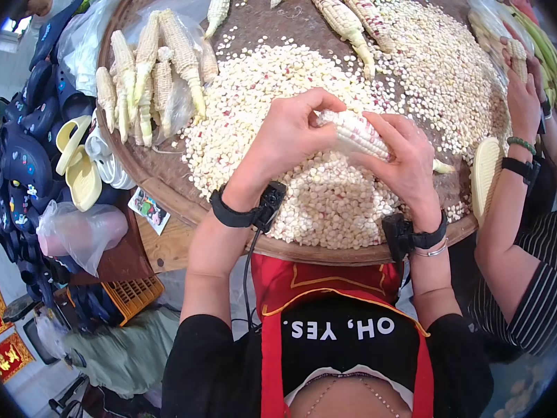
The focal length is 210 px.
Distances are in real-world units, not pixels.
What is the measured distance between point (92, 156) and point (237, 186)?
38.5cm

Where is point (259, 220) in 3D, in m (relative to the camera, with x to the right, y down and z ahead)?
(-0.025, 0.015, 0.280)

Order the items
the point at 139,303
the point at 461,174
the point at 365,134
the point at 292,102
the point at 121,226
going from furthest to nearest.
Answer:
the point at 139,303 > the point at 121,226 > the point at 461,174 > the point at 365,134 > the point at 292,102

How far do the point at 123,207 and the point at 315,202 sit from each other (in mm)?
452

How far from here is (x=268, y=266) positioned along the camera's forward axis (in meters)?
0.447

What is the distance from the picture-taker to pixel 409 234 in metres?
0.252

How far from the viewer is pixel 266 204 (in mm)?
268

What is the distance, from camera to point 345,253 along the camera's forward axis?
1.066 feet

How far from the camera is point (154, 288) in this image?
1.036 meters

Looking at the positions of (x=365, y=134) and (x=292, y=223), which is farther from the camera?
(x=292, y=223)

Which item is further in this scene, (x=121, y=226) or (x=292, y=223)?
(x=121, y=226)

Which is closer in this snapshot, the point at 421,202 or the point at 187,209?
the point at 421,202

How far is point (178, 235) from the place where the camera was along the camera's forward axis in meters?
0.417

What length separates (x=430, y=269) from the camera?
9.79 inches

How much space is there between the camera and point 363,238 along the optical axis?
1.100 feet

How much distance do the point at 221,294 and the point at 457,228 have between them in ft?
1.366

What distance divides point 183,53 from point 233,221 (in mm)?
302

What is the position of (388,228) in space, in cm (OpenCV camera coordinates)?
(16.0, 2.9, 28.2)

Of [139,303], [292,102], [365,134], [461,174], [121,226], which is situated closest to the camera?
[292,102]

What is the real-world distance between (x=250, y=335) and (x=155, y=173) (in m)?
0.327

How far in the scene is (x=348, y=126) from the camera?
212mm

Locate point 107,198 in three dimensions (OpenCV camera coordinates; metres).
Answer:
(-0.426, -0.023, 0.403)

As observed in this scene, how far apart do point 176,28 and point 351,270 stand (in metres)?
0.574
